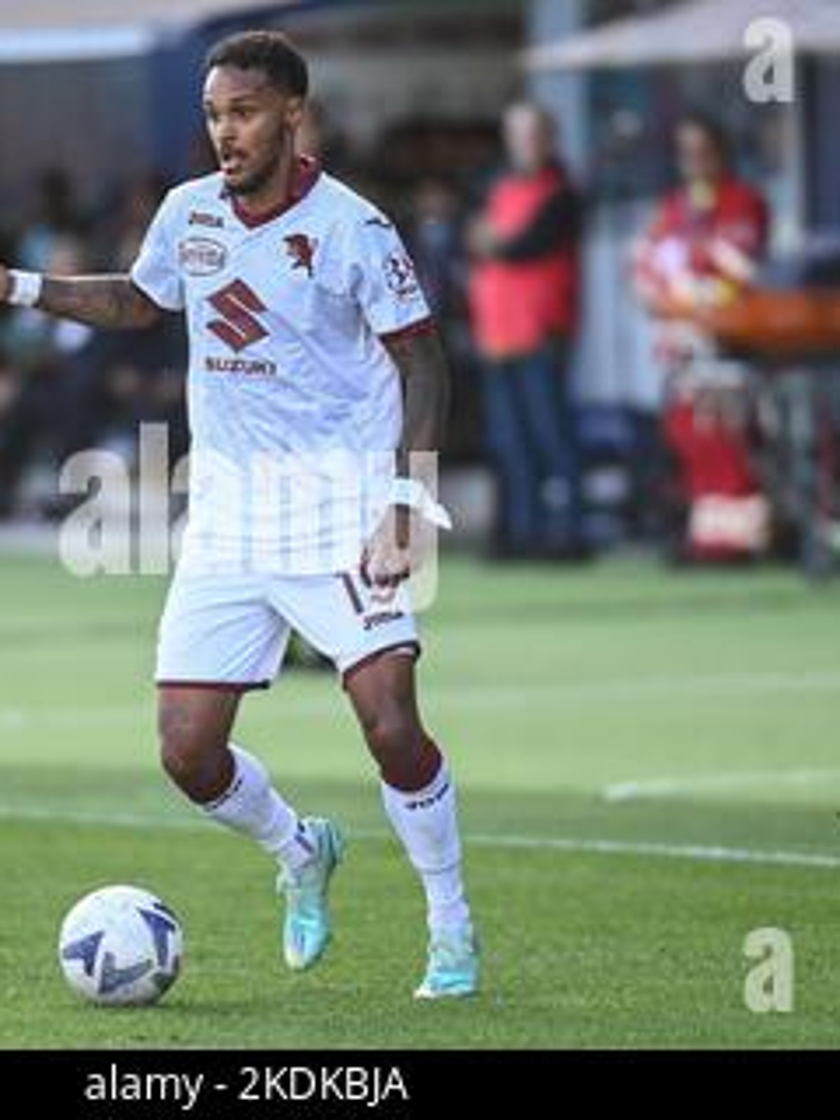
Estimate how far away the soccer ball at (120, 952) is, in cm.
1029.7
